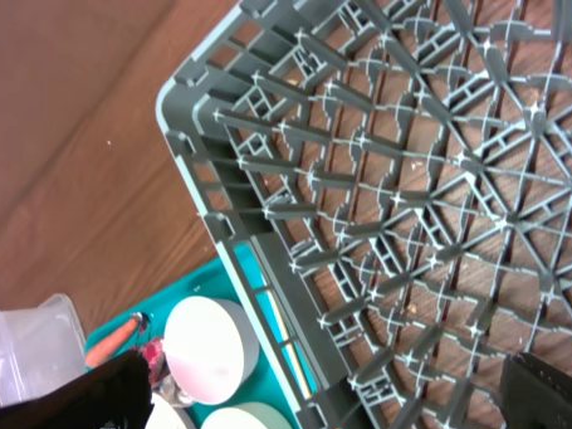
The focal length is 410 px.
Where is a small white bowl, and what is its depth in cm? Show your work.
Location: (210, 345)
Edge pixels: (211, 300), (211, 404)
Size in pixels = 404 - 300 = 104 px
Actual size ≈ 11.8 cm
Depth = focal length * actual size / size in pixels = 410 * 11.8 / 104 = 46.5 cm
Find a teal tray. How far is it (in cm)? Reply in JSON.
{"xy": [208, 283], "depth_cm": 51.4}
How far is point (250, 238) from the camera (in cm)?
40.2
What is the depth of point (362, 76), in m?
0.40
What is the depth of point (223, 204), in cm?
40.9
